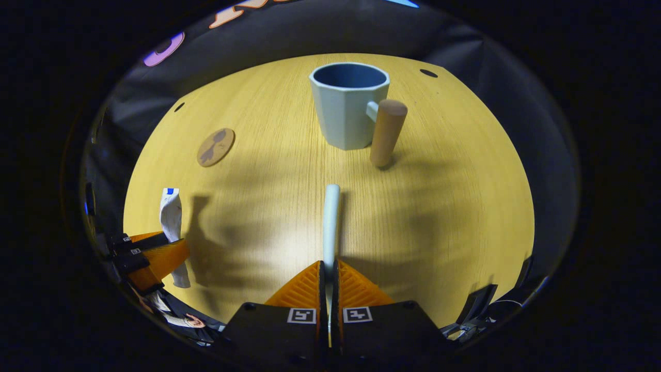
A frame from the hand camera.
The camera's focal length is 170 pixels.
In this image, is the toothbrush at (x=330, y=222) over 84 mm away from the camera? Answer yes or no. yes
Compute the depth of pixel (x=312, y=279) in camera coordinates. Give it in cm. I'd estimate 10.9 cm.
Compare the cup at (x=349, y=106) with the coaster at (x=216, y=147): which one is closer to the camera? That would be the cup.
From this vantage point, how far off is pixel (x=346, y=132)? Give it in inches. About 6.6 in.
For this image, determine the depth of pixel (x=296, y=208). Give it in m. Looks like 0.182 m.
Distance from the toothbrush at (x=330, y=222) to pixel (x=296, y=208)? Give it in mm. ~58 mm
